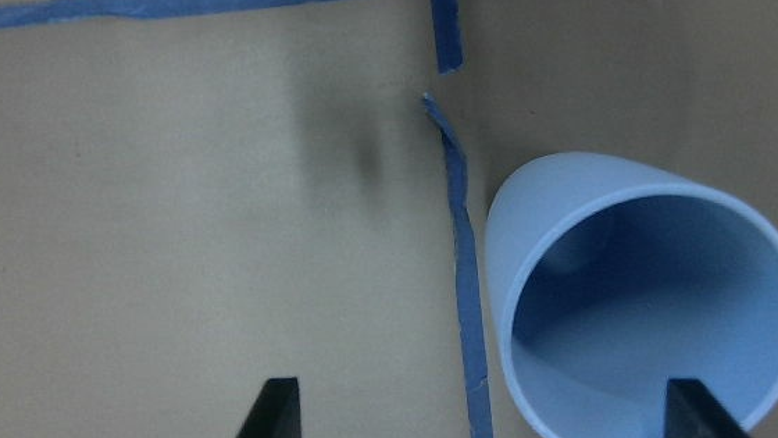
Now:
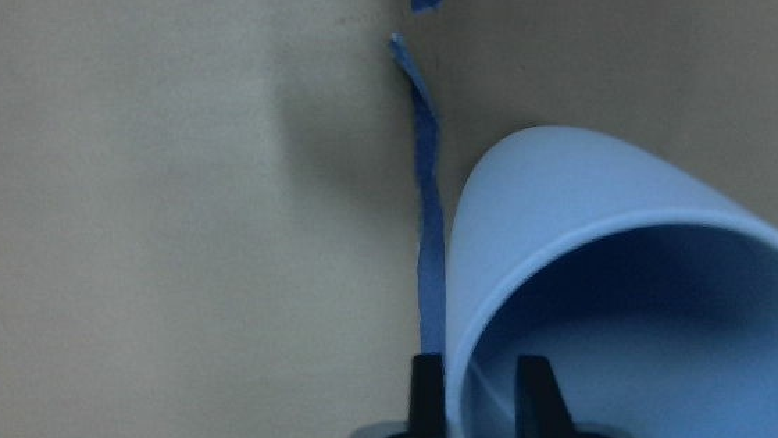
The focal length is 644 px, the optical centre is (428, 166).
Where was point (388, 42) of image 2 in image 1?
[421, 99]
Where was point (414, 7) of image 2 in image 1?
[440, 70]
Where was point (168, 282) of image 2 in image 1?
[250, 307]
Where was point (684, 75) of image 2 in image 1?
[670, 110]
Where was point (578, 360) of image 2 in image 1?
[592, 350]
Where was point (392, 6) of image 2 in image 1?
[423, 70]
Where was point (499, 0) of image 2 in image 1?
[509, 60]
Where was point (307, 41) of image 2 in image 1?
[356, 102]
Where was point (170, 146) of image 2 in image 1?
[249, 194]
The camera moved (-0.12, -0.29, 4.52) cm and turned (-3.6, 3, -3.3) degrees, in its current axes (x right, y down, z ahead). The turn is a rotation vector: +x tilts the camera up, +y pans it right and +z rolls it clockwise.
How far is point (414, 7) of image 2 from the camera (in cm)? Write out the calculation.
Same point in image 1: (440, 70)
Lens distortion: small
Without the rotation = (440, 70) rotated by (3.6, -3, 3.3) degrees = (413, 28)
Parallax in y = 28 - 7 = 21 px
Pixels from centre = 28 - 166 = -138 px
Depth = (focal length * move down - pixels from centre * move ahead) / parallax = (644 * (-0.29) - (-138) * 4.52) / 21 = (-186.76 - (-623.76)) / 21 = 437 / 21 = 20.8 cm
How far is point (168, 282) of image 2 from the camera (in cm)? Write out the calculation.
Same point in image 1: (250, 307)
Lens distortion: small
Without the rotation = (250, 307) rotated by (3.6, -3, 3.3) degrees = (209, 256)
Parallax in x = 209 - 168 = 41 px
Pixels from centre = 209 - 428 = -219 px
Depth = (focal length * move right - pixels from centre * move ahead) / parallax = (644 * (-0.12) - (-219) * 4.52) / 41 = (-77.28 - (-989.88)) / 41 = 912.6 / 41 = 22.3 cm
